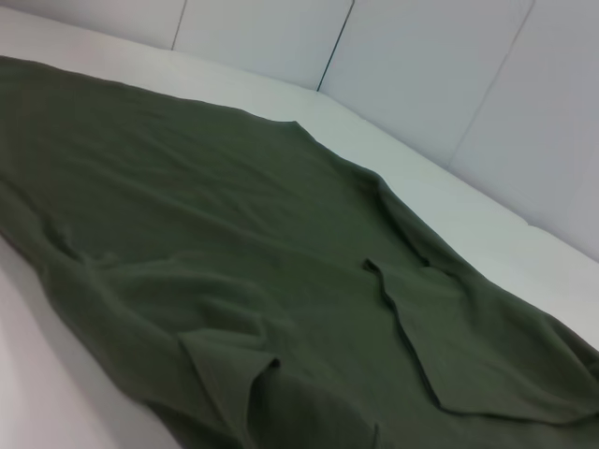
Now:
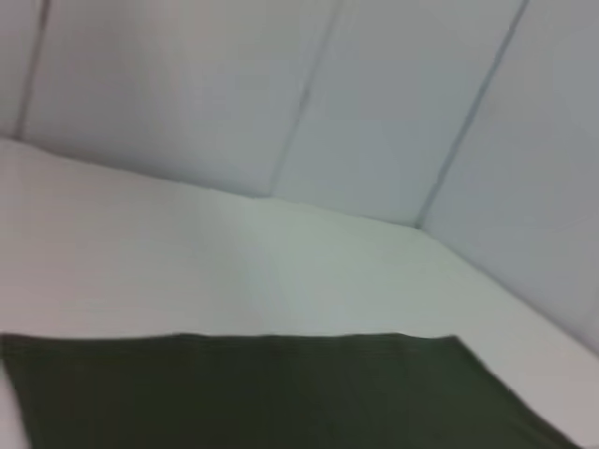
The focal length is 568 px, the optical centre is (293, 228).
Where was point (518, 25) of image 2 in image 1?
out of view
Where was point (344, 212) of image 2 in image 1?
[248, 71]
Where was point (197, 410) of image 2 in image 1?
[106, 151]
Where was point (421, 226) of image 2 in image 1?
[319, 89]
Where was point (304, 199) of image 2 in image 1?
[208, 55]
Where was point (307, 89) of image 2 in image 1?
out of view
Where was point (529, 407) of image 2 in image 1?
[393, 191]
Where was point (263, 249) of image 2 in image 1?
[166, 80]
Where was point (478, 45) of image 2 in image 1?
out of view
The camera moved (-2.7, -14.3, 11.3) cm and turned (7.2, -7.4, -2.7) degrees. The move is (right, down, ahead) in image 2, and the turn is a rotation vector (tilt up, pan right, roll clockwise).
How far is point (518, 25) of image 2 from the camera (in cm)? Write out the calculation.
Match in image 1: out of view, so can't triangulate
Depth ≈ 109.0 cm
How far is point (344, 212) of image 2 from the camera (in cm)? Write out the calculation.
Match in image 1: (248, 71)
Lens distortion: small
Without the rotation = (248, 71) rotated by (-7.2, 7.4, 2.7) degrees = (327, 146)
Disparity in y = 146 - 212 = -66 px
Pixels from centre = 146 - 228 = -82 px
Depth = (focal length × move down - pixels from centre × move ahead) / disparity = (568 × (-14.3) - (-82) × 11.3) / (-66) = (-8122.4 - (-926.6)) / (-66) = -7195.8 / (-66) = 109.0 cm
